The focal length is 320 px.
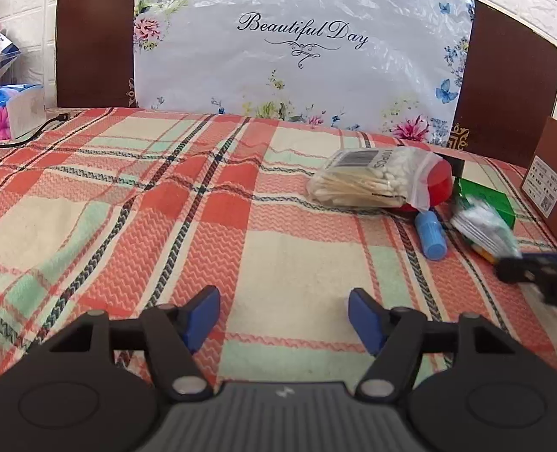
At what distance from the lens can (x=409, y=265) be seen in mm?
181

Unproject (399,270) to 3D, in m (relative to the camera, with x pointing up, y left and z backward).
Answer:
(-0.026, -0.071, -0.176)

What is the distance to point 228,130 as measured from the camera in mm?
323

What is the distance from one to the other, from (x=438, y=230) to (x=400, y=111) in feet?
0.825

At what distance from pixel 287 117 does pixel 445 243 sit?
0.934 ft

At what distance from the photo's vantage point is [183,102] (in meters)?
0.398

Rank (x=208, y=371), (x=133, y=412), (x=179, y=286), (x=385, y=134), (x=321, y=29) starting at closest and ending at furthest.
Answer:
1. (x=133, y=412)
2. (x=208, y=371)
3. (x=179, y=286)
4. (x=321, y=29)
5. (x=385, y=134)

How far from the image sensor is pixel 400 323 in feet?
0.281

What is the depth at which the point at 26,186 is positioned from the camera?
0.201m

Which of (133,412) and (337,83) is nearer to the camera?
(133,412)

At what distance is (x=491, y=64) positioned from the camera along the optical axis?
330mm

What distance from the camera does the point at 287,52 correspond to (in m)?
0.353

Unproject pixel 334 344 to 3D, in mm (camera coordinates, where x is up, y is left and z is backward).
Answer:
(-52, -24, -132)

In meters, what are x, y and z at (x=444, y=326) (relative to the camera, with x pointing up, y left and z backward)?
(-0.031, -0.050, -0.084)

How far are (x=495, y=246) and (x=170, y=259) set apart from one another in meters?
0.199

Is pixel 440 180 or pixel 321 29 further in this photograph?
pixel 321 29

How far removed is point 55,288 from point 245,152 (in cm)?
19.5

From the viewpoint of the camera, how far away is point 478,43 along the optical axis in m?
0.318

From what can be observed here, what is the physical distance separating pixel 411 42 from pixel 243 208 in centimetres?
31.9

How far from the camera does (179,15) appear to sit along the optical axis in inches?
12.90

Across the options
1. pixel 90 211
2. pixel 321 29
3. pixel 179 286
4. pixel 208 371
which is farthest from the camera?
pixel 321 29

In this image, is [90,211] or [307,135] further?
[307,135]

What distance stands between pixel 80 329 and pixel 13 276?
0.350ft
